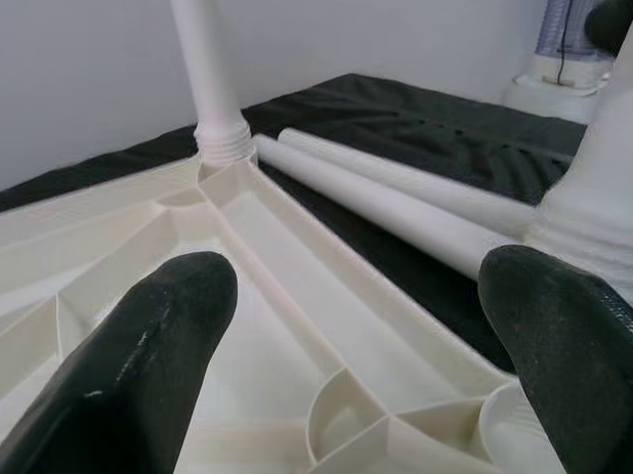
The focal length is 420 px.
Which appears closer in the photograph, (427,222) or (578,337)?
(578,337)

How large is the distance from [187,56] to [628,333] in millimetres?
324

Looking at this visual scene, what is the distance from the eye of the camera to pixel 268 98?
1.932ft

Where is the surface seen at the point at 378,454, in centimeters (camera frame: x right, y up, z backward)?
(2.6, -9.2, -17.4)

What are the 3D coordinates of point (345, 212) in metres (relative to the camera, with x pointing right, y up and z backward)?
(0.026, 0.022, -0.374)

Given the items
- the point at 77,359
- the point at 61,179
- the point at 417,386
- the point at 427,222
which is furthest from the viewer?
the point at 61,179

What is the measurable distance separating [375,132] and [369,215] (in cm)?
23.6

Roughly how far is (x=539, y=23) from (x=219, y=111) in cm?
85.8

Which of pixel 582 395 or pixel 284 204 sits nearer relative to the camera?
pixel 582 395

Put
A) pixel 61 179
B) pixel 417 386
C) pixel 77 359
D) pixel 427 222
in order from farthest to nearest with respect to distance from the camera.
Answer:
pixel 61 179
pixel 427 222
pixel 417 386
pixel 77 359

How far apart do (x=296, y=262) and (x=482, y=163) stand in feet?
0.906

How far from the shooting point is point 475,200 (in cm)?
35.2

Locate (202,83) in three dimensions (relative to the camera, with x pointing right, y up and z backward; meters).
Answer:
(-0.087, 0.117, -0.315)

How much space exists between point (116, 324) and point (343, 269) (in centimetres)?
20.9

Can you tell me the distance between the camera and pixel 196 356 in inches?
3.13

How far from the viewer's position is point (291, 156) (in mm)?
410

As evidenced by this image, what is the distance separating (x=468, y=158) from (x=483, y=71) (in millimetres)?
496

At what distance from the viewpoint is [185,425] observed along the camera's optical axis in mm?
77

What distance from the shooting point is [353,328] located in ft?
0.786

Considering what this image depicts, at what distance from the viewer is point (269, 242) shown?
0.316 m

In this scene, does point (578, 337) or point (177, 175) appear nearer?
point (578, 337)

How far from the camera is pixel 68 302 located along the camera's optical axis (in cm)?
25.3

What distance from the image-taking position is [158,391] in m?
0.063
